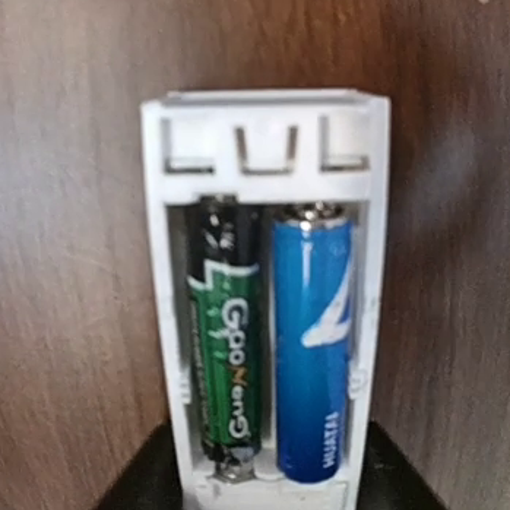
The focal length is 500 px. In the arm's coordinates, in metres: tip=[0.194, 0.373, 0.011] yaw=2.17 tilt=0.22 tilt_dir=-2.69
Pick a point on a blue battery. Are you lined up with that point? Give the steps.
Blue battery: pixel (311, 243)
Spot straight below the gripper: (266, 448)
Error right in the picture ≈ 0.004 m
Error up in the picture ≈ 0.053 m
Picture right, in the arm's axes = (cos(yaw), sin(yaw)) = (cos(2.17), sin(2.17)) = (-0.564, 0.826)
Picture up, in the arm's axes = (-sin(yaw), cos(yaw)) = (-0.826, -0.564)
Move = error right × picture right + error up × picture up = 0.004 × (-0.564, 0.826) + 0.053 × (-0.826, -0.564) = (-0.046, -0.027) m
New position = tip + move = (0.194, 0.373) + (-0.046, -0.027) = (0.148, 0.346) m
Length of the move = √((-0.046)² + (-0.027)²) = 0.053 m
Lined up (within 0.02 m)? 0.053 ≥ 0.02, so no
